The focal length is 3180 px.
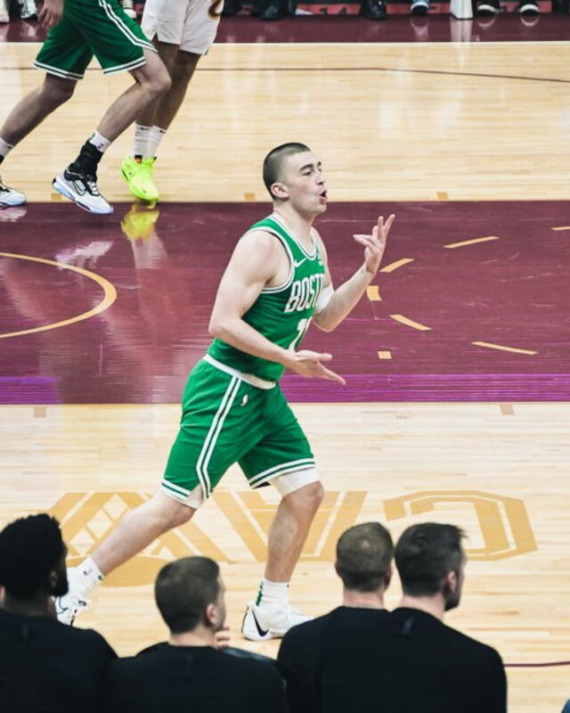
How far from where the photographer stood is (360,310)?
52.6 feet

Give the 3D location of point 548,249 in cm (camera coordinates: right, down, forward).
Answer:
(147, -59, 1772)

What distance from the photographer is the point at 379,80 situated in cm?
2512

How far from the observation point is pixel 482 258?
1745 cm

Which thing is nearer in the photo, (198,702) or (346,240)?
(198,702)

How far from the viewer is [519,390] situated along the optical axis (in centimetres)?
1403

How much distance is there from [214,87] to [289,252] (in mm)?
14835

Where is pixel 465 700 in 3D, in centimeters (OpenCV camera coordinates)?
(39, 75, 694)

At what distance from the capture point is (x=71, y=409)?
1374 centimetres

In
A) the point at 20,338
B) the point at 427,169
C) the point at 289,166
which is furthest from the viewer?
the point at 427,169

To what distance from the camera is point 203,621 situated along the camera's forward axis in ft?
23.3

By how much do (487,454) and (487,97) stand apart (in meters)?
11.5

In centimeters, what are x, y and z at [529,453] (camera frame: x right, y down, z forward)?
(98, 39, 1280)

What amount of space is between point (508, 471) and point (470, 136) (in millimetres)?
9865

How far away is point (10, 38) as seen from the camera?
1096 inches

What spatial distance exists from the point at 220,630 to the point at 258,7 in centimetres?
2336

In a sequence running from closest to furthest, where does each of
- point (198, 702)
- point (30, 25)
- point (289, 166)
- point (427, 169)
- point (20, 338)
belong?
point (198, 702) < point (289, 166) < point (20, 338) < point (427, 169) < point (30, 25)

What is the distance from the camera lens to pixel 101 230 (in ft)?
60.6

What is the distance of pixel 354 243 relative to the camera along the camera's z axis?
17.9 metres

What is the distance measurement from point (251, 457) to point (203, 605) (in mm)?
3080

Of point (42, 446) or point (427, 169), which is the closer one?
point (42, 446)

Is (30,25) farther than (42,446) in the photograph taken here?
Yes

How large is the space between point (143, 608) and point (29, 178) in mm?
10337
